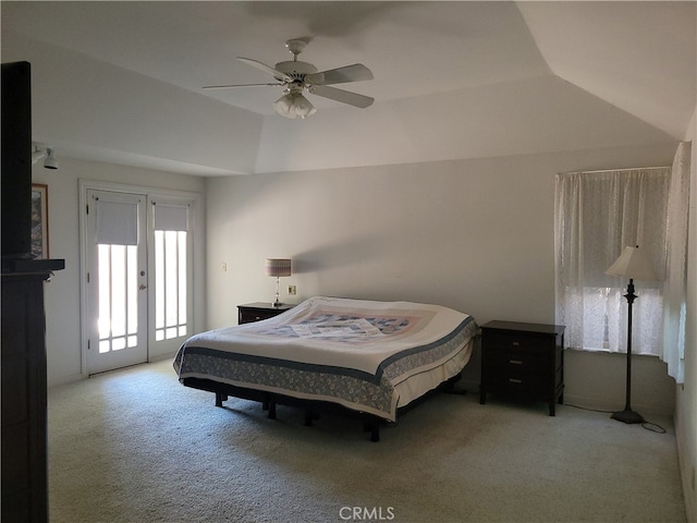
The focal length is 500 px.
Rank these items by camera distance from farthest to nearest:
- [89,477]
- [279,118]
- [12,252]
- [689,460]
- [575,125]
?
[279,118]
[575,125]
[89,477]
[689,460]
[12,252]

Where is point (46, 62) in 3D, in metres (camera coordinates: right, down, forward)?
(-2.14, -1.40, 3.55)

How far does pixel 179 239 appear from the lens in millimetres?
6492

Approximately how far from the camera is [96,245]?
5.45 m

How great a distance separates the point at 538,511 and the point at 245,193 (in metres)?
5.02

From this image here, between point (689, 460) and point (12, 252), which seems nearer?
point (12, 252)

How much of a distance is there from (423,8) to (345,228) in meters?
3.23

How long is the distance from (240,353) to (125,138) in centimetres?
229

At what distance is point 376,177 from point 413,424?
2.76 meters

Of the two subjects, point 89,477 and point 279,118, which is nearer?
point 89,477

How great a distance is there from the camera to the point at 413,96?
182 inches

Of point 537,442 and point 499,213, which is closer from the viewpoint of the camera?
point 537,442

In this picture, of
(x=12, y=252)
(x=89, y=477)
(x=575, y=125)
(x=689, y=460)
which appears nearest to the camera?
(x=12, y=252)

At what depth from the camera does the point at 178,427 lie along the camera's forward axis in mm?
3967

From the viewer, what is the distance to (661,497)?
2.89 meters

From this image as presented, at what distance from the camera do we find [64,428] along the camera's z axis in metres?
3.92

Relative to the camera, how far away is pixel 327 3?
2.79m

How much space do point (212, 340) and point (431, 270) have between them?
7.83 feet

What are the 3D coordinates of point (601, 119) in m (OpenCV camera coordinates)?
(2.11, -1.19, 4.20)

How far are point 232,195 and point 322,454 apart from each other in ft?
13.4

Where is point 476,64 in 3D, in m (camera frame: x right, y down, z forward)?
(0.95, -1.47, 3.75)

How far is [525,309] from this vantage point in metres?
4.82

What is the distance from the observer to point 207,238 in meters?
6.86
